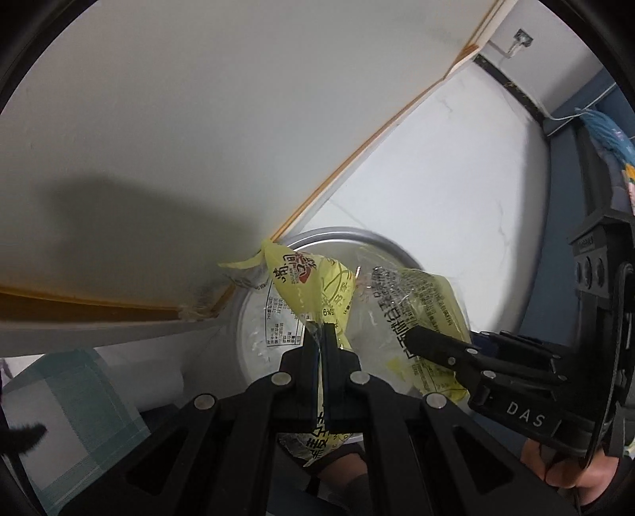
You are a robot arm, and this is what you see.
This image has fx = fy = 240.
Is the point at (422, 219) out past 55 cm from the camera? No.
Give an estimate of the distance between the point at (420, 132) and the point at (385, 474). The Euclidean distance from the point at (420, 132) to the point at (385, 474) measures 53.7 cm.
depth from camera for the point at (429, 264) The depth of the point at (429, 264) is 38.0 cm.
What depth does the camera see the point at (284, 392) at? The distance between the lens and the point at (284, 392) is 7.4 cm.
